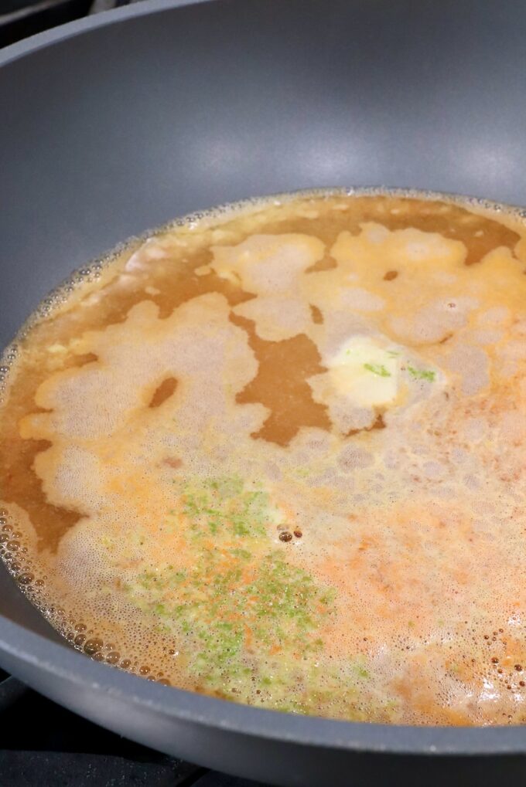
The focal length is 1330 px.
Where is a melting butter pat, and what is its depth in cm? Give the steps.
Pixel: (366, 371)
Edge pixels: (337, 351), (397, 392)
Size in the image = √((397 - 337)² + (392 - 351)²) = 73 px
Physical size ≈ 2.8 cm
Distance from the camera = focal length × physical size / size in the image = 1330 × 2.8 / 73 = 51.0 cm
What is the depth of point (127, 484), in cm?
46.8
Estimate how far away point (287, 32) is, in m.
0.541
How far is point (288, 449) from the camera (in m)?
0.481
